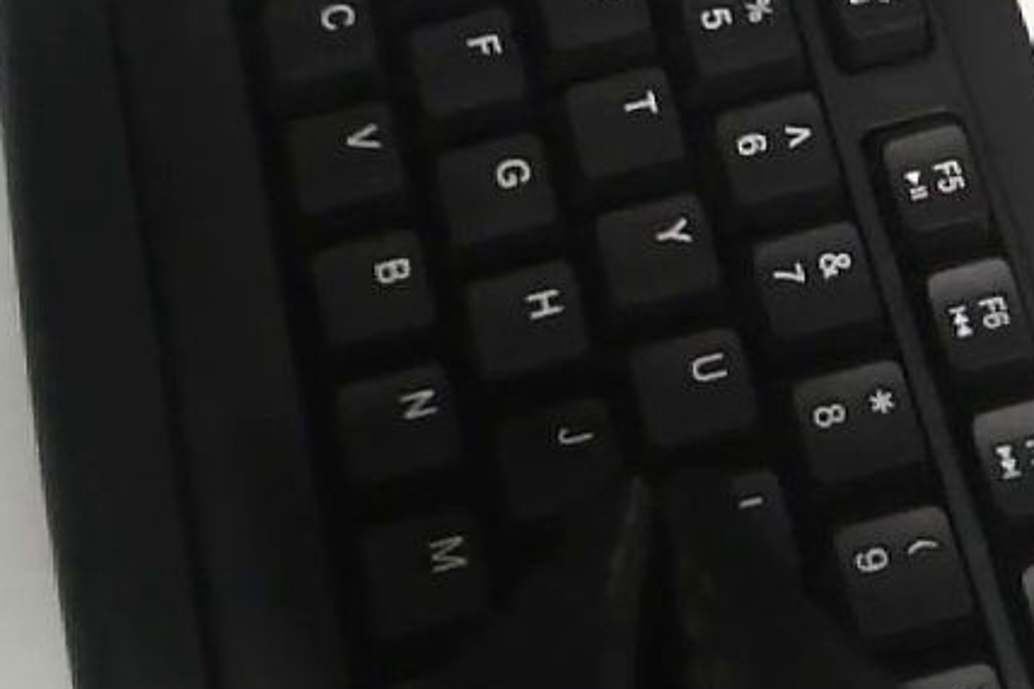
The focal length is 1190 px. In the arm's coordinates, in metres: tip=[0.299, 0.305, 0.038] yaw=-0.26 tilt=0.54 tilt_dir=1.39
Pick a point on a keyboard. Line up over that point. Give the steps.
Keyboard: at (477, 119)
Spot straight below the gripper: (657, 601)
Gap right in the picture ≈ -0.026 m
Gap up in the picture ≈ 0.063 m
Picture right, in the arm's axes = (cos(yaw), sin(yaw)) = (cos(-0.26), sin(-0.26)) = (0.966, -0.257)
Picture up, in the arm's axes = (-sin(yaw), cos(yaw)) = (0.257, 0.966)
Move = gap right × picture right + gap up × picture up = -0.026 × (0.966, -0.257) + 0.063 × (0.257, 0.966) = (-0.009, 0.068) m
Goal = tip + move = (0.299, 0.305) + (-0.009, 0.068) = (0.290, 0.373) m
Distance to move = √((-0.009)² + 0.068²) = 0.069 m
Lined up before moving (within 0.02 m)? 0.069 ≥ 0.02, so no
